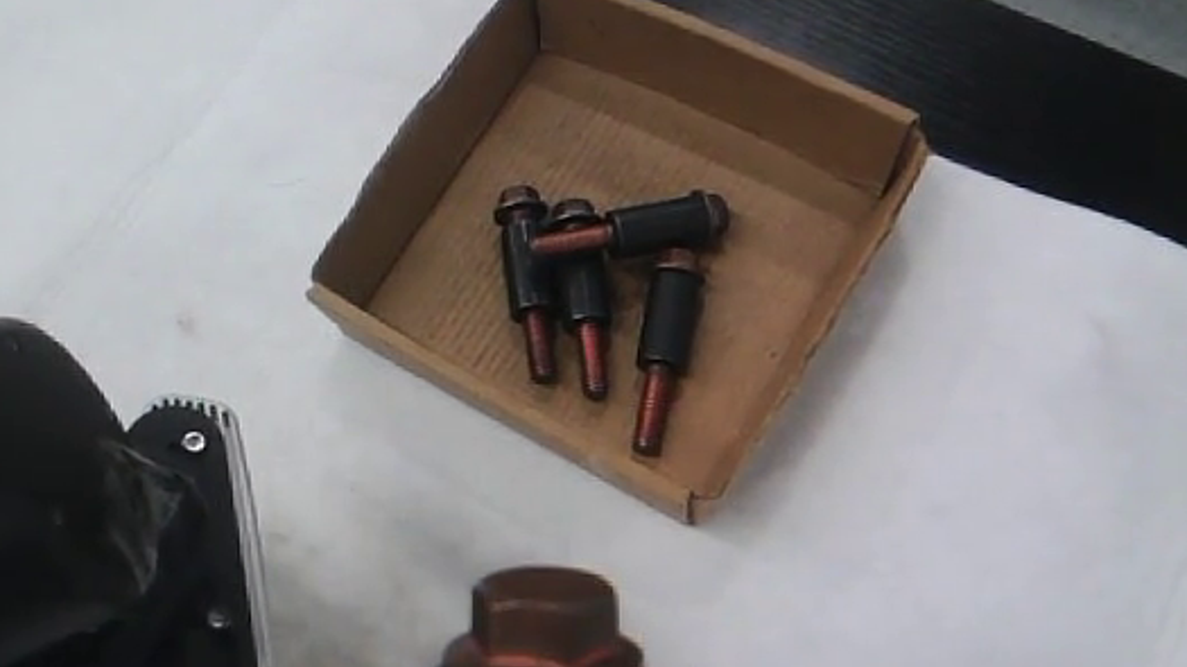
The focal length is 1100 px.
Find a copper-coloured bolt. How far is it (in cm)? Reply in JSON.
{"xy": [541, 634], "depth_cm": 10.7}
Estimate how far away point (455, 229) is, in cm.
42.3
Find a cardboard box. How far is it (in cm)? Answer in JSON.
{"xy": [815, 136], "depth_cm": 40.3}
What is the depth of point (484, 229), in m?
0.422
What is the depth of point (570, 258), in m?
0.393
